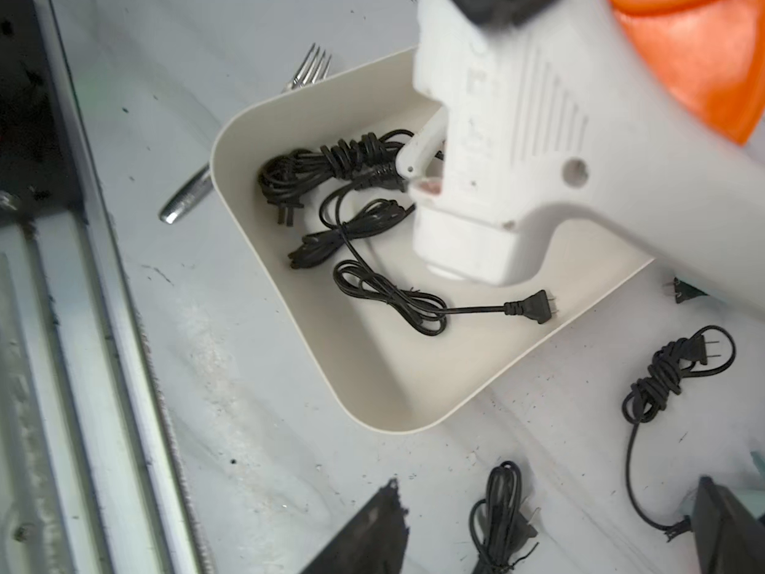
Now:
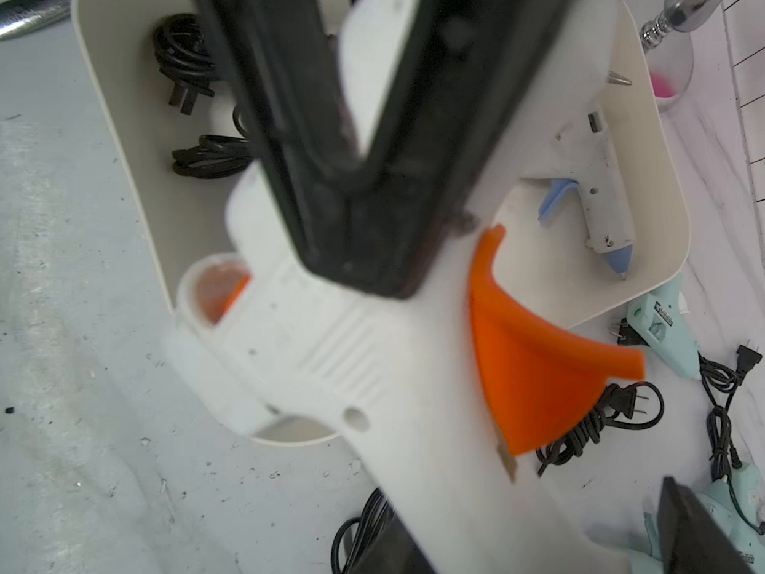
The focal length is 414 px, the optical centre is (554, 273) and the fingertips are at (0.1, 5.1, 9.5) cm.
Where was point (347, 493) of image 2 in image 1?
[470, 481]
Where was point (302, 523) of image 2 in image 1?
[442, 512]
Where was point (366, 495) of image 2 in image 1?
[485, 480]
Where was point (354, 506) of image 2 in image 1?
[478, 491]
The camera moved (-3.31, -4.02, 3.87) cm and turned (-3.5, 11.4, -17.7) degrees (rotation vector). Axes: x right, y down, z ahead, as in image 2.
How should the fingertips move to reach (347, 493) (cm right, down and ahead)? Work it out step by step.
Same point in image 1: (470, 481)
Lens distortion: small
With the camera's turn undone = (470, 481) rotated by (3.5, -11.4, 17.7) degrees = (324, 416)
Parallax in y = 416 − 493 = -77 px
Pixels from centre = 416 − 273 = 143 px
Depth = (focal length × move down − pixels from centre × move ahead) ÷ parallax = (414 × (-4.02) − 143 × 3.87) ÷ (-77) = (-1664.28 − 553.41) ÷ (-77) = -2217.69 ÷ (-77) = 28.8 cm
Right of the camera ≈ -14.5 cm
Down from the camera ≈ 14.2 cm
Offset = (right, down, depth) − fingertips = (-14.5, 14.2, 28.8) − (0.1, 5.1, 9.5) = (-14.6, 9.1, 19.3) cm
Between the fingers? no
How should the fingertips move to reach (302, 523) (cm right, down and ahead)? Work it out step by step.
Same point in image 1: (442, 512)
Lens distortion: small
With the camera's turn undone = (442, 512) rotated by (3.5, -11.4, 17.7) degrees = (283, 440)
Parallax in y = 440 − 523 = -83 px
Pixels from centre = 440 − 273 = 167 px
Depth = (focal length × move down − pixels from centre × move ahead) ÷ parallax = (414 × (-4.02) − 167 × 3.87) ÷ (-83) = (-1664.28 − 646.29) ÷ (-83) = -2310.57 ÷ (-83) = 27.8 cm
Right of the camera ≈ -17.0 cm
Down from the camera ≈ 15.7 cm
Offset = (right, down, depth) − fingertips = (-17.0, 15.7, 27.8) − (0.1, 5.1, 9.5) = (-17.1, 10.6, 18.3) cm
Between the fingers? no
